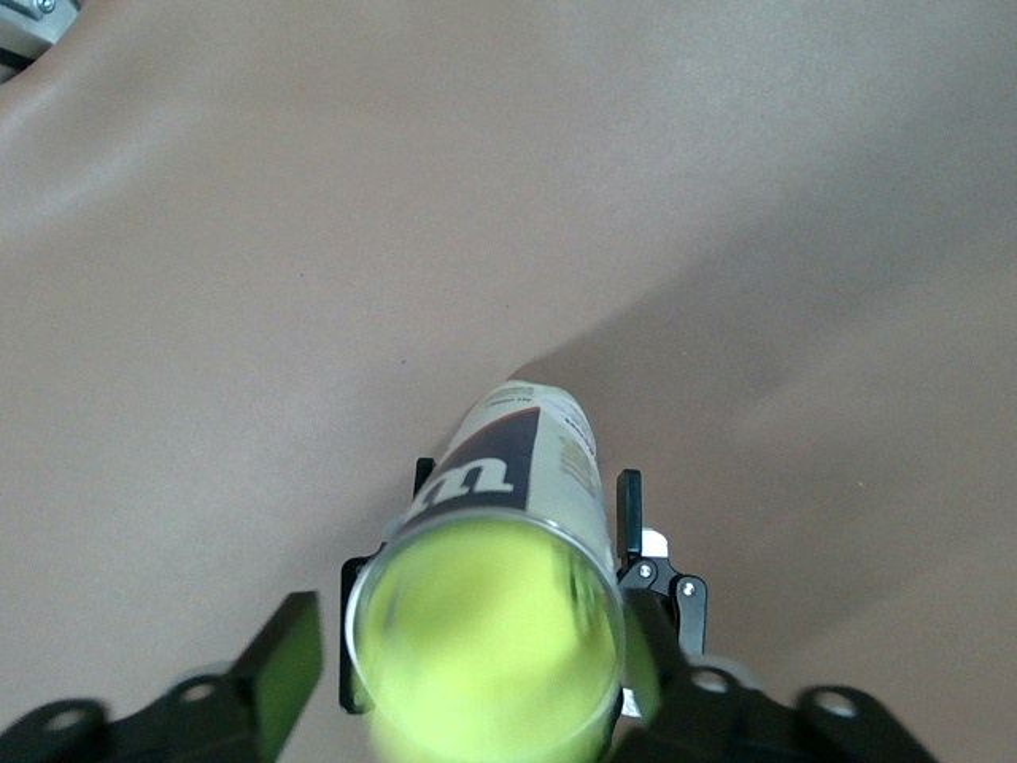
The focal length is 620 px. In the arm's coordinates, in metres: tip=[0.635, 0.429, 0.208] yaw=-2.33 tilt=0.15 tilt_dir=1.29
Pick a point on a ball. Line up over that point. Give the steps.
Ball: pixel (485, 638)
Going straight down, the gripper lands at: (471, 607)
Gap right in the picture ≈ 0.006 m
Gap up in the picture ≈ -0.002 m
Picture right, in the arm's axes = (cos(yaw), sin(yaw)) = (cos(-2.33), sin(-2.33)) = (-0.688, -0.725)
Picture up, in the arm's axes = (-sin(yaw), cos(yaw)) = (0.725, -0.688)
Move = gap right * picture right + gap up * picture up = 0.006 * (-0.688, -0.725) + (-0.002) * (0.725, -0.688) = (-0.006, -0.003) m
New position = tip + move = (0.635, 0.429) + (-0.006, -0.003) = (0.629, 0.426) m
Distance to move = sqrt((-0.006)^2 + (-0.003)^2) = 0.007 m
Lined up before moving (within 0.02 m)? 0.007 < 0.02, so yes
